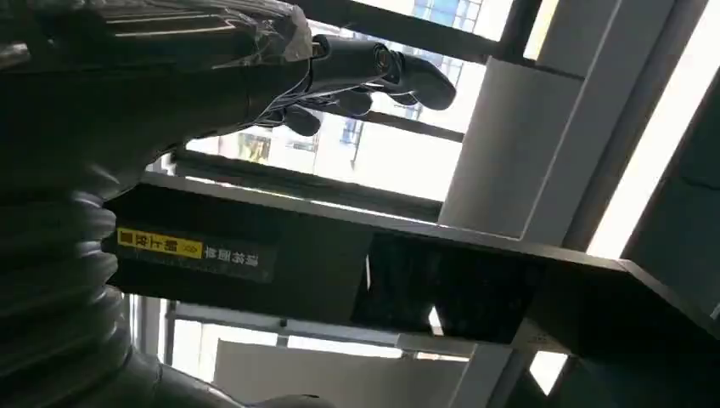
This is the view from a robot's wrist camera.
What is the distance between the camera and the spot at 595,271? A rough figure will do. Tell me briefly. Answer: About 473 mm from the camera.
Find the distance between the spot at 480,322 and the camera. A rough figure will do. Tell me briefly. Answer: 490 mm or so.
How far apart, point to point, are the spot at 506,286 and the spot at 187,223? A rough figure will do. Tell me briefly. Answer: Around 407 mm.
